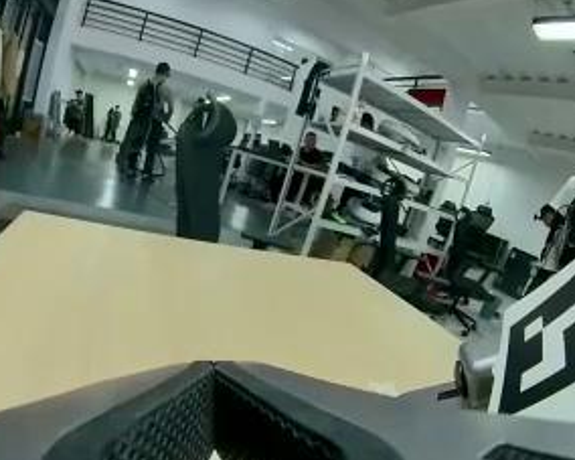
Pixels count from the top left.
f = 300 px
(1) Judge whether the spot at [470, 84] lies more than 6 meters away from the camera. (Y/N)
Solution: N.
(2) Distance of the spot at [470, 84] relative to the spot at [436, 355]? I need it in m. Round it. Answer in a sentence.
Solution: I'd say 4.0 meters.
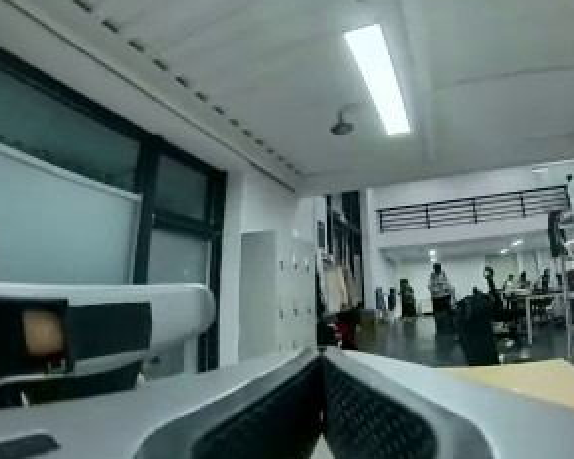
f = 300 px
(3) Judge whether the spot at [527, 179] lies more than 2.2 meters away from the camera. (Y/N)
Solution: Y.
(4) Distance of the spot at [103, 117] relative to the spot at [557, 88]? I need it in m. Round it. Answer in a sentence.
Solution: I'd say 3.8 meters.
